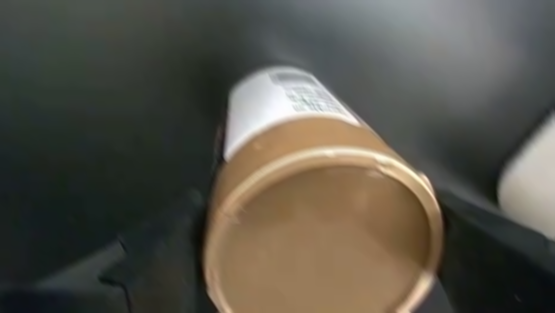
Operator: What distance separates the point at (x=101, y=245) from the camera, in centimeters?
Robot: around 22.1cm
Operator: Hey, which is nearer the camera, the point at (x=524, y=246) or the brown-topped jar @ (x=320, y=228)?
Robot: the point at (x=524, y=246)
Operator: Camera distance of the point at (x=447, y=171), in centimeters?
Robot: around 21.8cm
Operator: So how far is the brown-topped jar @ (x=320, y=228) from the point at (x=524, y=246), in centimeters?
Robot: around 4.1cm
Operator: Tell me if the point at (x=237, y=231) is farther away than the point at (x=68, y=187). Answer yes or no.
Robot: no
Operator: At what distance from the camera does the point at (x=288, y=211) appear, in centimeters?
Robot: around 8.8cm
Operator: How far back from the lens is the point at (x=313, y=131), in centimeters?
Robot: around 9.3cm
